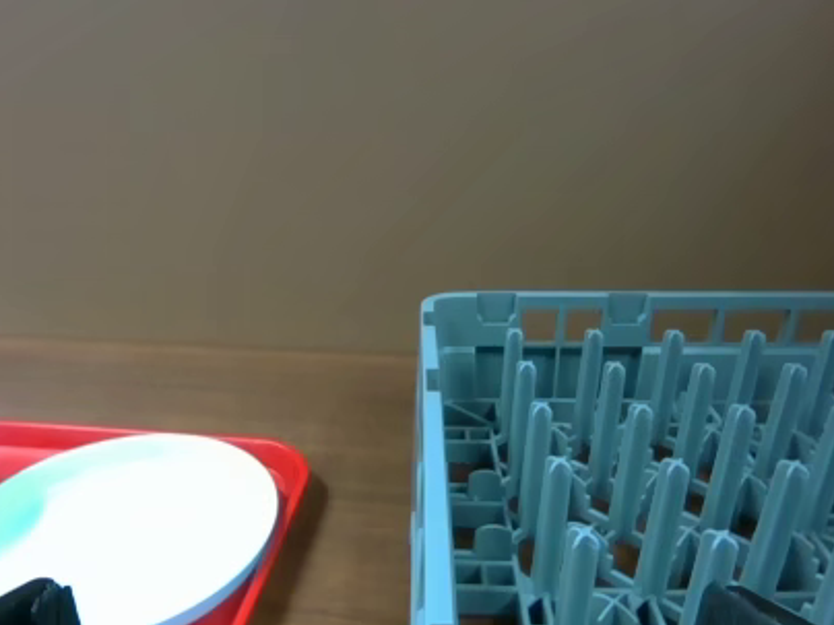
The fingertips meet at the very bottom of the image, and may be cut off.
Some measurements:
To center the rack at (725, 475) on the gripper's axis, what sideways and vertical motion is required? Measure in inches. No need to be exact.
right: 7 in, down: 5 in

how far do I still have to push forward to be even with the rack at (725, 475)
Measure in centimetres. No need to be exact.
about 23 cm

